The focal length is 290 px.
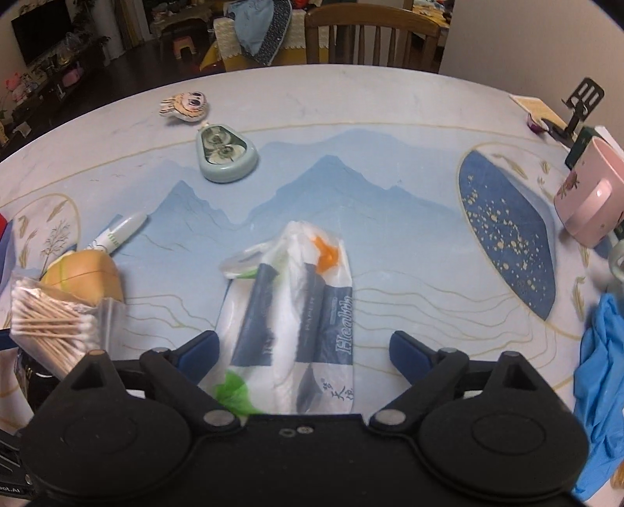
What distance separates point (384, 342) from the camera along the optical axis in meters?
0.168

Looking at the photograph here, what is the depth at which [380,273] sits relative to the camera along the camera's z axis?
0.191 m

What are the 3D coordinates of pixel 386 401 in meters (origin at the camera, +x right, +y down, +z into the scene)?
(0.047, 0.077, 0.151)

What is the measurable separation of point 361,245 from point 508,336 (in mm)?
128

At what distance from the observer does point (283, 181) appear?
23.4 centimetres

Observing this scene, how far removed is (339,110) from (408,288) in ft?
0.715

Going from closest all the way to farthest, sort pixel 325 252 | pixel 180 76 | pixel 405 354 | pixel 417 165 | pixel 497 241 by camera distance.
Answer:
pixel 405 354
pixel 325 252
pixel 497 241
pixel 417 165
pixel 180 76

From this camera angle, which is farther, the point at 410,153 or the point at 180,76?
the point at 180,76

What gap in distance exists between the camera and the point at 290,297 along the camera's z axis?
128 millimetres

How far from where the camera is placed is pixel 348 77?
0.340 metres

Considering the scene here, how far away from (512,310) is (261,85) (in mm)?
377

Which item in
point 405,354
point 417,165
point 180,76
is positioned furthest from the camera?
point 180,76

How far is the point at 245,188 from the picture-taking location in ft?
0.758

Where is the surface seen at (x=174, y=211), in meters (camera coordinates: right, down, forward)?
(-0.109, -0.046, 0.222)

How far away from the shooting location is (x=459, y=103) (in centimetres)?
31.7

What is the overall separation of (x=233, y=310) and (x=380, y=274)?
0.097 meters

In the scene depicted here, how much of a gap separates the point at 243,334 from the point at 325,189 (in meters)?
0.149

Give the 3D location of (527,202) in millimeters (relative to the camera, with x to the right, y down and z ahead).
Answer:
(224, -65, 227)

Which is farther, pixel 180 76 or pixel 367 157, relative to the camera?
pixel 180 76

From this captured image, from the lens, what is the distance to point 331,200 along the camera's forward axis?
8.78 inches

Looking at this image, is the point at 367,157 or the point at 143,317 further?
the point at 367,157

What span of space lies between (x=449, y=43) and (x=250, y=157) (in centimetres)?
90.1

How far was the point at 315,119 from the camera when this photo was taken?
0.281m
